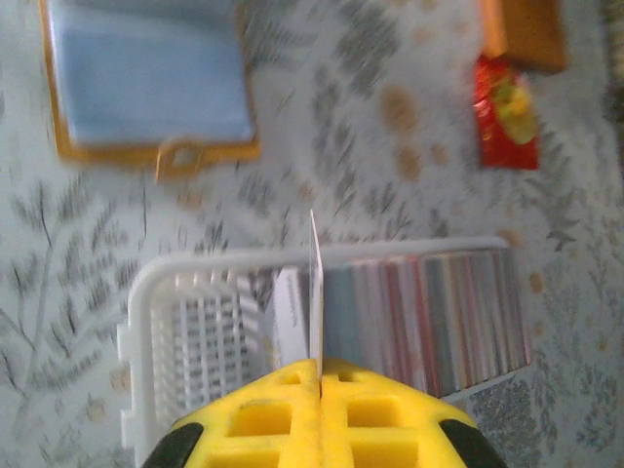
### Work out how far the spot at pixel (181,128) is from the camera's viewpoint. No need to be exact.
The distance between the camera and the spot at pixel (181,128) comes out to 21cm.

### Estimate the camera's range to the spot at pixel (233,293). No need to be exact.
Looking through the camera, the spot at pixel (233,293) is about 22cm away.

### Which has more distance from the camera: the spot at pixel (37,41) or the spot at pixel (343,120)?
Of the spot at pixel (343,120) and the spot at pixel (37,41), the one sitting further away is the spot at pixel (343,120).

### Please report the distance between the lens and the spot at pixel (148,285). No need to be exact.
The distance between the lens and the spot at pixel (148,285) is 20cm.

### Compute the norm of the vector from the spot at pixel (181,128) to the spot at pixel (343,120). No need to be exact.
A straight line from the spot at pixel (181,128) to the spot at pixel (343,120) would be 12cm long.

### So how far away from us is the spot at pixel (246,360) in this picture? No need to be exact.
Seen from the camera, the spot at pixel (246,360) lies at a depth of 22cm.

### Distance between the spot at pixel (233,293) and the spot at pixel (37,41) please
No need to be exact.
The actual distance between the spot at pixel (233,293) and the spot at pixel (37,41) is close to 16cm.

